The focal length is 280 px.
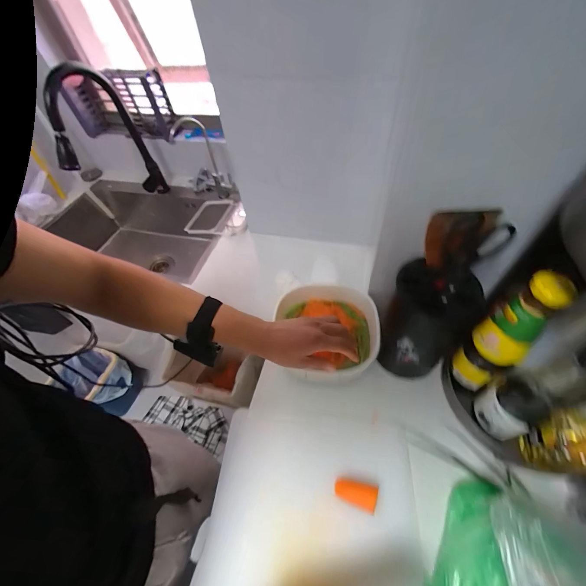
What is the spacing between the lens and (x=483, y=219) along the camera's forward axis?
1.095ft

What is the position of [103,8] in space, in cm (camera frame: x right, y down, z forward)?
(-77.0, -115.9, 112.1)

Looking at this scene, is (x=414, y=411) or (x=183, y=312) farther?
(x=414, y=411)

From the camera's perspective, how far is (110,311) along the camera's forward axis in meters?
0.350

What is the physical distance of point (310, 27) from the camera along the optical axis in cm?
25.5

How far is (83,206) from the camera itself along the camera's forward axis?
3.666ft

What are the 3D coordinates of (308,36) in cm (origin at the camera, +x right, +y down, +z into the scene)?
(1.6, -26.1, 28.0)

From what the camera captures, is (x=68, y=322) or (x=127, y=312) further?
(x=68, y=322)

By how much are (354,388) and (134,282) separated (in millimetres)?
428

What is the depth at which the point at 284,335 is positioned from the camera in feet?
1.321

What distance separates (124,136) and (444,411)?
1359 millimetres

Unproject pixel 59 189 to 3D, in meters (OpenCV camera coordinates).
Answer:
(-0.914, -0.405, 1.079)

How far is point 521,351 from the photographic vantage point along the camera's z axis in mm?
350

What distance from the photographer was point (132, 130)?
895 mm

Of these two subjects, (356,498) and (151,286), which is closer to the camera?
(151,286)

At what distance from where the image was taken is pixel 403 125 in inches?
15.53

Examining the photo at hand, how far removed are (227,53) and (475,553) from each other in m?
0.853

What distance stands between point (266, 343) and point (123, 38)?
1.578m

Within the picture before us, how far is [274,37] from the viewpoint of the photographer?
1.139 ft

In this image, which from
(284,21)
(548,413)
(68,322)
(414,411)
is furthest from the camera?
(68,322)

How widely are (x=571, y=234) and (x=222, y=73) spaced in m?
0.621

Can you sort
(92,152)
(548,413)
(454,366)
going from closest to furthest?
(548,413)
(454,366)
(92,152)

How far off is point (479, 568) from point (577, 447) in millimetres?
200
